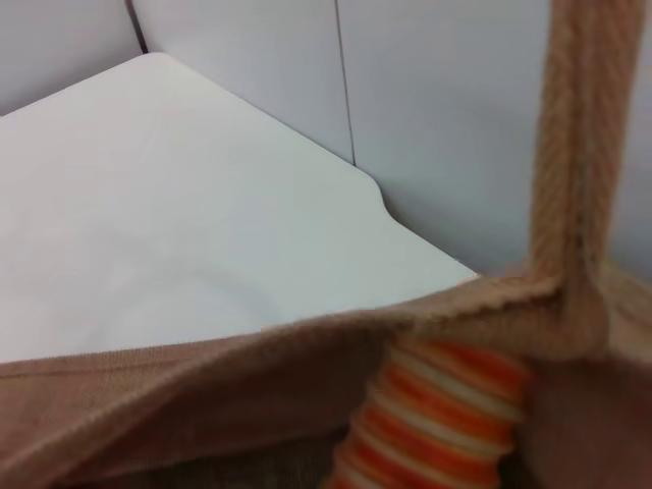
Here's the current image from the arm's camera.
Along the viewing direction, how far away is the point at (440, 33) in centimetres? Answer in a sentence.
Answer: I'd estimate 34.4 centimetres.
Which one's further back, the point at (1, 197) or the point at (300, 280)? Tell me briefly.
Answer: the point at (1, 197)
distance camera the point at (281, 22)
Answer in centimetres. Tell me briefly.
Answer: 47.4 centimetres.
Could you figure out which of the point at (117, 29) and the point at (300, 233) is farther away? Answer in a sentence.
Answer: I'd go with the point at (117, 29).
How far does the point at (300, 280) sit from the point at (117, 29) in centimetres? Tell me briefly.
Answer: Roughly 48.9 centimetres.
